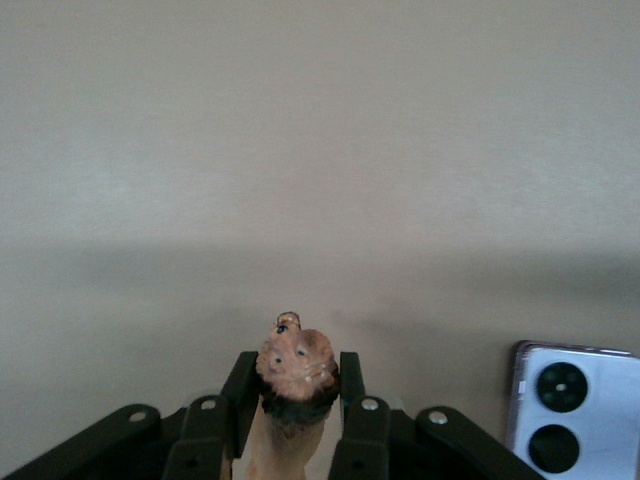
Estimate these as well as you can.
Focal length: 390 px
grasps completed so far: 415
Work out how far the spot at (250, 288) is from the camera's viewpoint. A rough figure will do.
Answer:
~26 centimetres.
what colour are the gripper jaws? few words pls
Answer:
Black
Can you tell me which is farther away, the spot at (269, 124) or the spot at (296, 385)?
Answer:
The spot at (269, 124).
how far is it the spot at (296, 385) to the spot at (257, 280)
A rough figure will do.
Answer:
~14 centimetres.
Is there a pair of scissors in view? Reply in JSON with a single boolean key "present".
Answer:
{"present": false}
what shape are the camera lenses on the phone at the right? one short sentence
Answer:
The lenses are round.
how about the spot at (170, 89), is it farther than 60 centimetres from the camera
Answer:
No.
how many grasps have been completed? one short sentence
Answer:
415 grasps have been completed so far.
